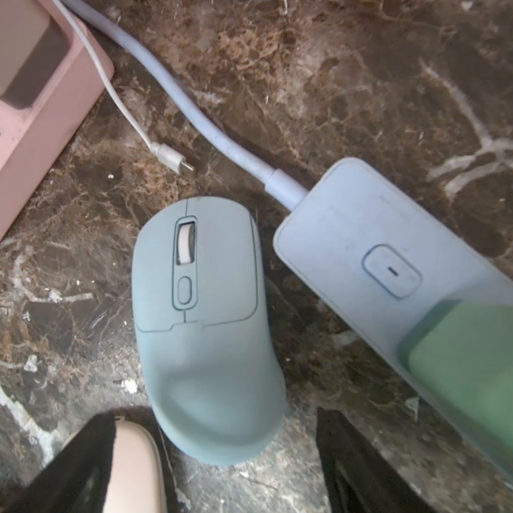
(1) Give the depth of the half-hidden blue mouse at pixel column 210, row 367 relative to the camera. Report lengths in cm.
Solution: About 10.6 centimeters.
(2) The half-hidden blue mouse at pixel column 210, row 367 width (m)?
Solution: 0.052 meters, roughly.
